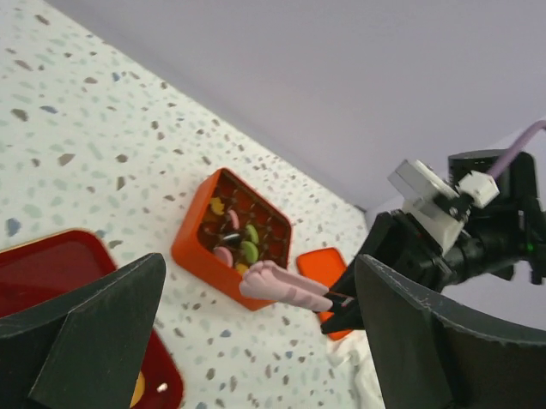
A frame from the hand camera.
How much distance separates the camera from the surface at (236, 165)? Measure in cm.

About 71.3 centimeters from the camera.

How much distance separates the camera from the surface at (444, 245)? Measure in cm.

About 27.2 centimeters from the camera.

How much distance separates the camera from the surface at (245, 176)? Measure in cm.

About 71.7 centimeters from the camera.

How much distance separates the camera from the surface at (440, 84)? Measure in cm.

About 74.7 centimeters from the camera.

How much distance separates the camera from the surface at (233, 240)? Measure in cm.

About 53.2 centimeters from the camera.

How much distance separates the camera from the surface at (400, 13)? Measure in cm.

About 61.7 centimeters from the camera.

